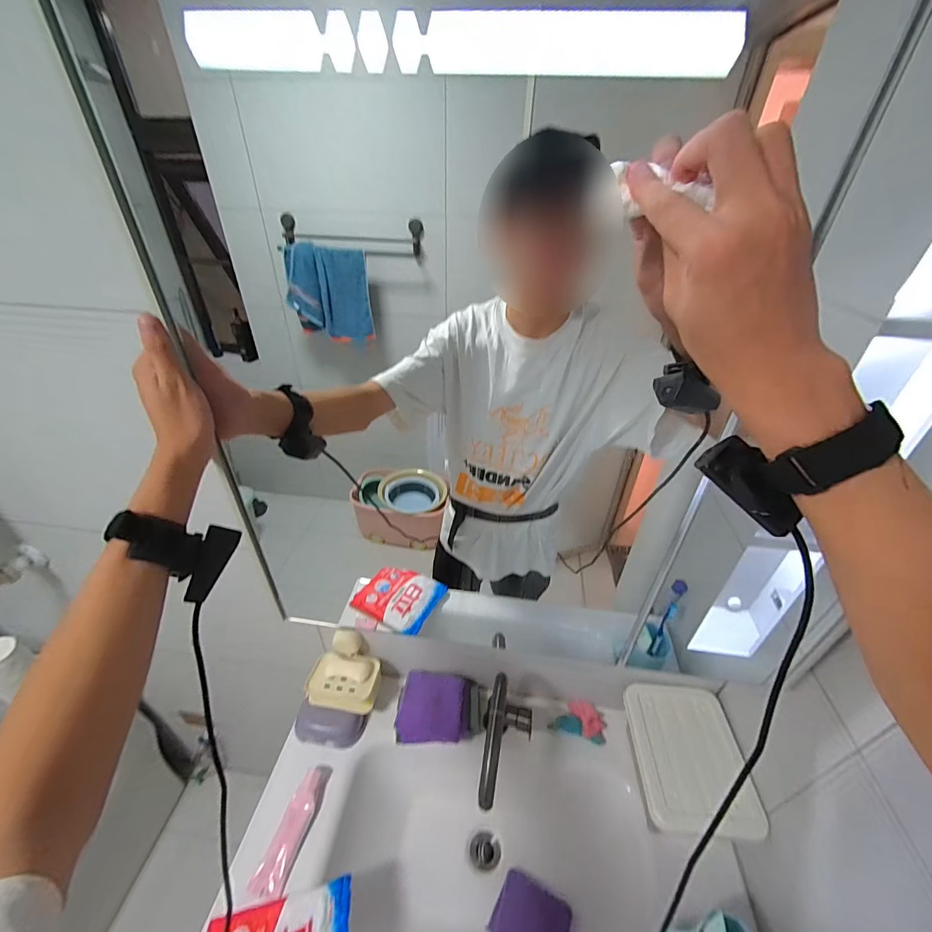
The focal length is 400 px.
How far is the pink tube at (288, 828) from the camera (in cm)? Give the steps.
Opposite edges: (325, 769), (258, 902)
Real span ≈ 25.1 cm
Span in pixels = √((325 − 258)² + (902 − 769)²) = 149 px
Distance from the camera = focal length × real span / span in pixels = 400 × 25.1 / 149 = 67.4 cm
